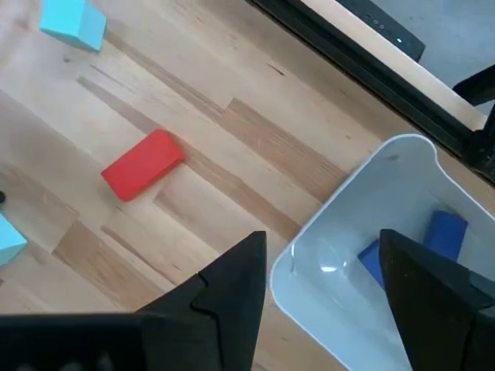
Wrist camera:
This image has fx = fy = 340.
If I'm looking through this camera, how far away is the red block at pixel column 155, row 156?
Around 27.3 cm.
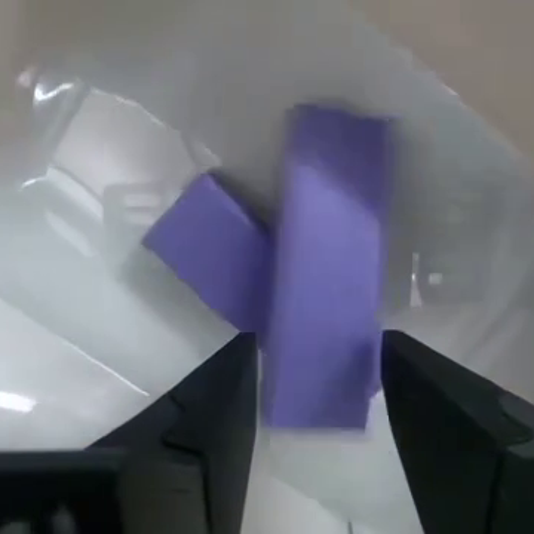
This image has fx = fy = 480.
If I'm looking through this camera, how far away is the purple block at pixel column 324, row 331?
Around 11.1 cm.
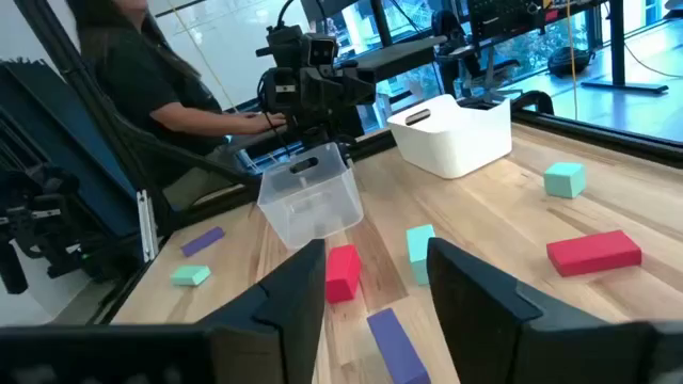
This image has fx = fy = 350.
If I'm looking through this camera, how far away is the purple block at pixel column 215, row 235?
Around 63.1 cm.
